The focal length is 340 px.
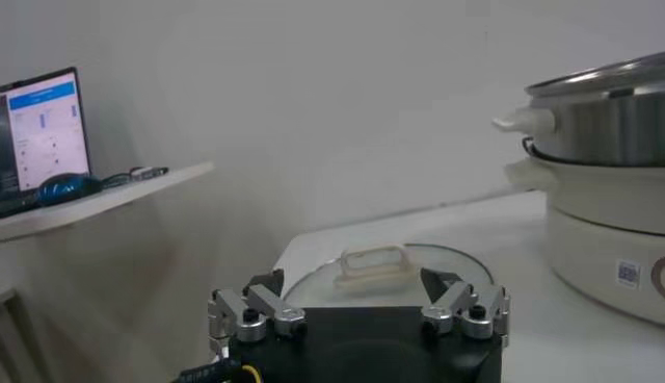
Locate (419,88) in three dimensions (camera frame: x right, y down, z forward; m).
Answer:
(0.176, -0.219, 0.694)

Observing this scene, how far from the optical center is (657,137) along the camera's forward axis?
244 mm

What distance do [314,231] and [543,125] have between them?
0.567 m

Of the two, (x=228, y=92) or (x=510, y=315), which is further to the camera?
(x=228, y=92)

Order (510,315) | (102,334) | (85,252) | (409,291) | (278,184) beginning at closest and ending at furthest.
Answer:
(510,315), (409,291), (278,184), (85,252), (102,334)

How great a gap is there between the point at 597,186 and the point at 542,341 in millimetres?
148

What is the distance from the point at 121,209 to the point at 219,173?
0.975 feet

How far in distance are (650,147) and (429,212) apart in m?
0.487

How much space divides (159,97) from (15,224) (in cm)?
50.3

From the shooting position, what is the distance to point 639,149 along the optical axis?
0.254 m

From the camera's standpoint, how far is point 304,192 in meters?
0.788

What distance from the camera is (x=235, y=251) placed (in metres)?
0.856

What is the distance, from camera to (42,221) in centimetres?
34.9

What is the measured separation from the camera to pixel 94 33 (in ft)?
2.517

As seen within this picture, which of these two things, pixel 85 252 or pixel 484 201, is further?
pixel 85 252

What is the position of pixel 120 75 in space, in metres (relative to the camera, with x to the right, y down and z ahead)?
(-0.490, -0.279, 0.783)

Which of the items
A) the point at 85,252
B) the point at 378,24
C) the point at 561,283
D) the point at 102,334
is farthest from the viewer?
the point at 102,334

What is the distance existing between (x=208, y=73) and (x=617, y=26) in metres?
0.803

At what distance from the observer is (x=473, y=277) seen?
446 millimetres

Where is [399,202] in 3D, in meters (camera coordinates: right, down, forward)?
(0.148, 0.012, 0.762)

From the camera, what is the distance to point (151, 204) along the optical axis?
0.856m

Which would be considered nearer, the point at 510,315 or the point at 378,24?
the point at 510,315

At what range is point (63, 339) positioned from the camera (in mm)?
1020
